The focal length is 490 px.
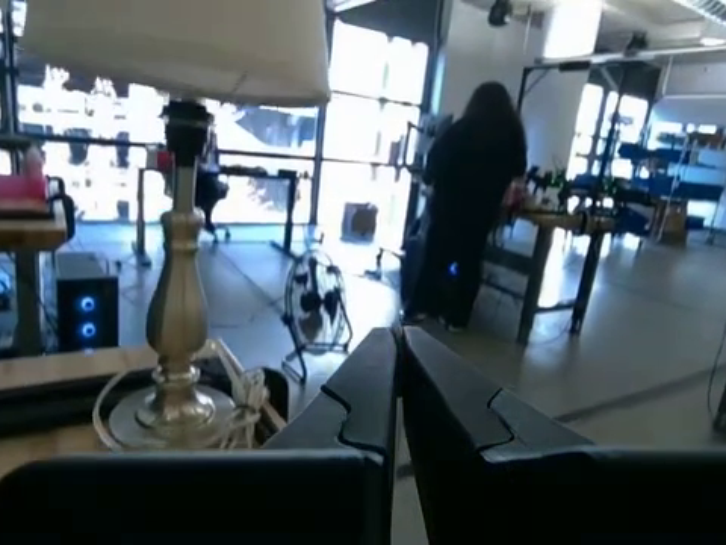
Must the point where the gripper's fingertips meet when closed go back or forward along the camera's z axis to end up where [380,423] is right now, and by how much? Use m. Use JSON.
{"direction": "back", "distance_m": 0.045}

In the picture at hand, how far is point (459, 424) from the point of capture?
0.065 m

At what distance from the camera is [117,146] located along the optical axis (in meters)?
3.702

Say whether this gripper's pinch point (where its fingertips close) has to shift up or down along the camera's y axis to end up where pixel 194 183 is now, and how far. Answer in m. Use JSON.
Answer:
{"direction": "up", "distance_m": 0.099}

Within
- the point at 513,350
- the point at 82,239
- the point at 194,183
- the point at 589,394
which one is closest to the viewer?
the point at 194,183

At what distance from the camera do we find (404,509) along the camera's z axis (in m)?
1.604

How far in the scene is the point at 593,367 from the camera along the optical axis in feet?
9.373

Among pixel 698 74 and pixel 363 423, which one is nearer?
pixel 363 423

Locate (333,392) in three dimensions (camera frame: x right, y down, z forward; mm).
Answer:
(-4, 18, 73)

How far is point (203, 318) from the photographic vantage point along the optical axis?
0.485 meters

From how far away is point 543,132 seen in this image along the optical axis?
4.595 m

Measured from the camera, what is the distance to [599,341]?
3.238m

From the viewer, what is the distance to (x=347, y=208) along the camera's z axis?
5048 mm

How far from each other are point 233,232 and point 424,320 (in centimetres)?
217.8

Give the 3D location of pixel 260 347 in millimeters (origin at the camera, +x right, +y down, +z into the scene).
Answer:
(-529, 387, 2552)

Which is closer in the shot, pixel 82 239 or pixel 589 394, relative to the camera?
pixel 589 394

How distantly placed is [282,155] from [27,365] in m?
4.265

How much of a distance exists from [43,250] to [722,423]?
2902 mm

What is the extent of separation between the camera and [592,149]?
4.846 metres

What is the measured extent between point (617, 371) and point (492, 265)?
41.62 inches

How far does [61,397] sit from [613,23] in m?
5.821

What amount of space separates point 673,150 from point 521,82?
1947mm

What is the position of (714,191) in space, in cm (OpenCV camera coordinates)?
(367.2, -84.4, 509.2)

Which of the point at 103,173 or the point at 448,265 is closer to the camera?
the point at 448,265

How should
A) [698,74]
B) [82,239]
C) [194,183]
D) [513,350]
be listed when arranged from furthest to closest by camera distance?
[698,74] → [82,239] → [513,350] → [194,183]

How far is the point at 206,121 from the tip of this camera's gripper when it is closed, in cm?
38.4

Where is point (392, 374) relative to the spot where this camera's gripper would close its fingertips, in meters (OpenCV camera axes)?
(-0.005, -0.001, -0.028)
